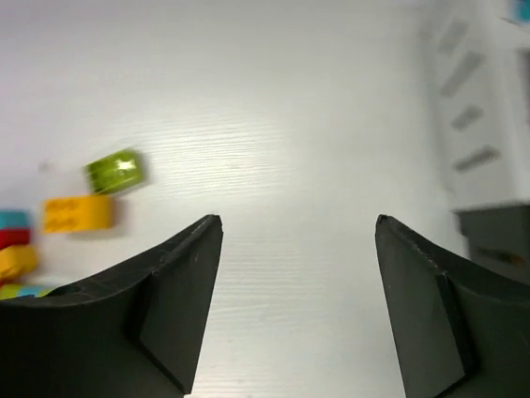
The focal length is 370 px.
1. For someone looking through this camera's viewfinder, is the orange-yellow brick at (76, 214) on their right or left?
left
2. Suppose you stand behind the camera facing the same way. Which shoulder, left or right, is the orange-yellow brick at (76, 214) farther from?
right
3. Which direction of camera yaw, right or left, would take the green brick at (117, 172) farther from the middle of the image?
right
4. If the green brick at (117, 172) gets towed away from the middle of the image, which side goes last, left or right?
right
